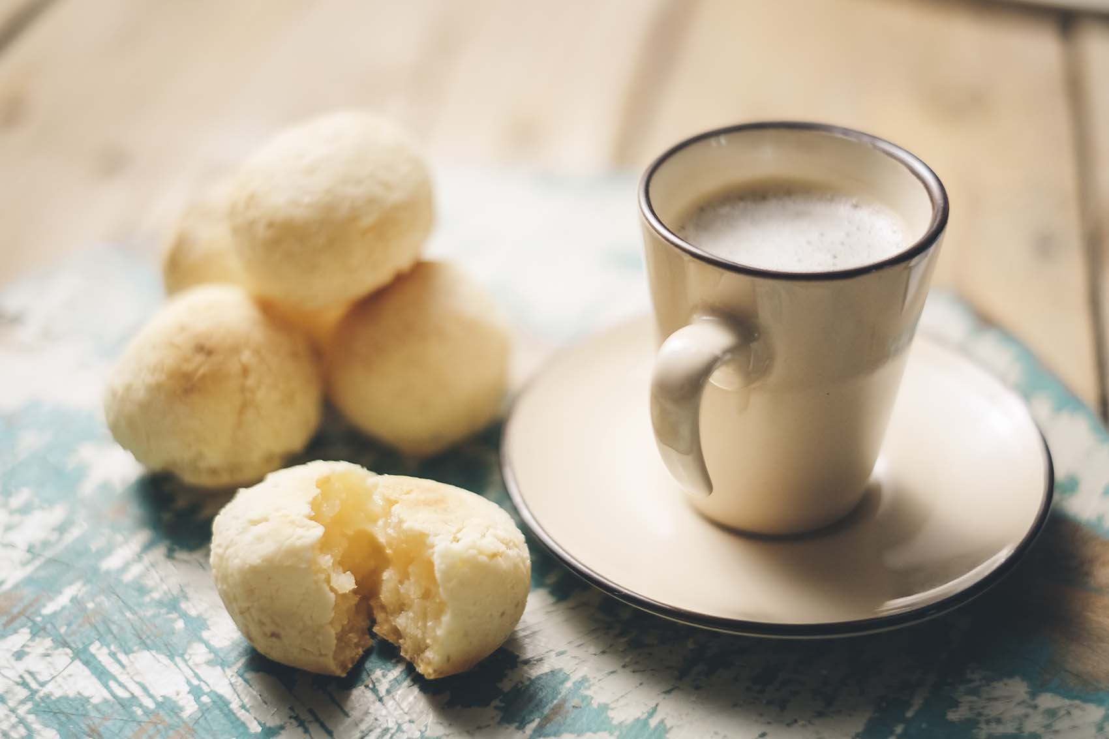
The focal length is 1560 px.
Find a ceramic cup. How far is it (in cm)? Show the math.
Position in the image: (782, 332)
Edges: (755, 531), (805, 126)
Span in the image = √((805 − 755)² + (531 − 126)²) = 408 px
Actual span ≈ 8.7 cm
Distance from the camera = focal length × actual span / span in the image = 1560 × 8.7 / 408 = 33.3 cm
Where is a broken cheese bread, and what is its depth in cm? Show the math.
Position in the image: (369, 568)
Edges: (212, 553), (527, 586)
Span in the image = √((527 − 212)² + (586 − 553)²) = 317 px
Actual span ≈ 6.6 cm
Distance from the camera = focal length × actual span / span in the image = 1560 × 6.6 / 317 = 32.5 cm
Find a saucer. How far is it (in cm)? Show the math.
Position in the image: (781, 584)
Edges: (506, 482), (1042, 517)
Span in the image = √((1042 − 506)² + (517 − 482)²) = 537 px
Actual span ≈ 12.2 cm
Distance from the camera = focal length × actual span / span in the image = 1560 × 12.2 / 537 = 35.4 cm
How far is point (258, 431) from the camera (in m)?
0.37
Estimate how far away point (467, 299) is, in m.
0.39
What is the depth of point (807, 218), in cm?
36.0
